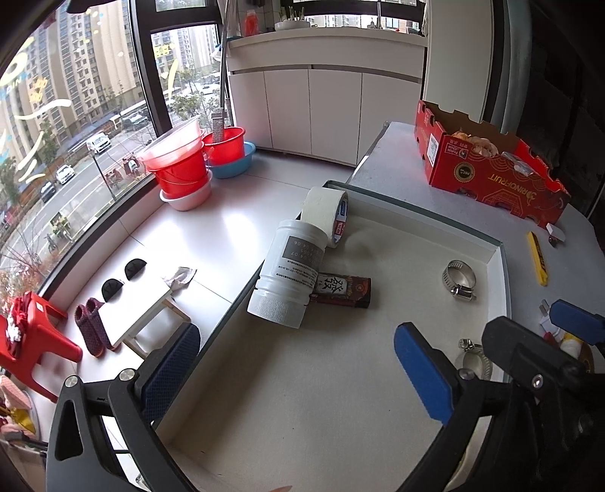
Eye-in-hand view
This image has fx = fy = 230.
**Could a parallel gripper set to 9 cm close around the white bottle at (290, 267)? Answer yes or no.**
Yes.

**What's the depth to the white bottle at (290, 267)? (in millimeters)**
150 mm.

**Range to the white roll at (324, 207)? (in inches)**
7.2 in.

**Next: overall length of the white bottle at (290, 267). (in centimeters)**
6.9 cm.

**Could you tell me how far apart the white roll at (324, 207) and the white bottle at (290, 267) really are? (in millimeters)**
63 mm.

